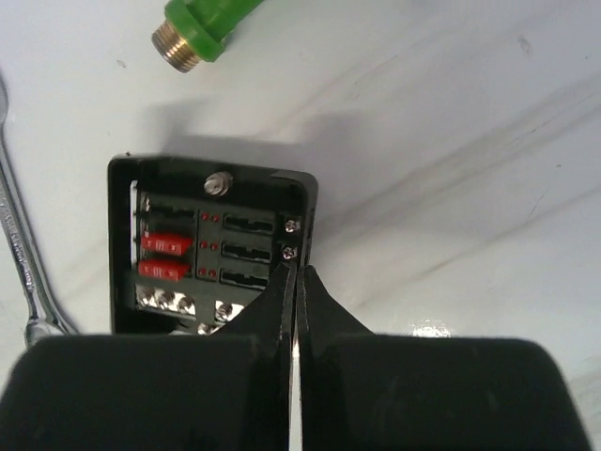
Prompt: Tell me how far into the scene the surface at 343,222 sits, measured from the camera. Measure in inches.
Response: 6.8 in

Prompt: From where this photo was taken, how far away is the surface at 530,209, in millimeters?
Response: 159 mm

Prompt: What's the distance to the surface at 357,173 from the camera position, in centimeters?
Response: 16.8 cm

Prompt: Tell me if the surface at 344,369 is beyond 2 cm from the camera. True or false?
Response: True

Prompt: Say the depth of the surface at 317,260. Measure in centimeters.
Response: 18.0 cm

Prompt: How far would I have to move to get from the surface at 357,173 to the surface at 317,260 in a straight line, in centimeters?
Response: 4.6 cm

